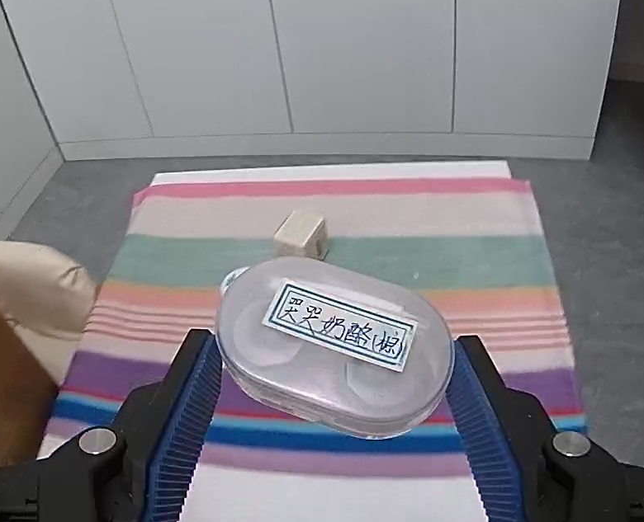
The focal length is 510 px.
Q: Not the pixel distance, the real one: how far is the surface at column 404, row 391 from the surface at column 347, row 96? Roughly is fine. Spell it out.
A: One hundred thirty-four centimetres
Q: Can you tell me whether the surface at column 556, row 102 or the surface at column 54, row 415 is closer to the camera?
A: The surface at column 54, row 415
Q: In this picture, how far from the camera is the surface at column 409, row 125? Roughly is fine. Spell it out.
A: One hundred forty centimetres
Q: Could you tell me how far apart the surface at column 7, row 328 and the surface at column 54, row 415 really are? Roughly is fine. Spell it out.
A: Eleven centimetres
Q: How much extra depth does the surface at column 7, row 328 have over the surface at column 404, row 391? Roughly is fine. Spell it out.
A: Thirty-four centimetres
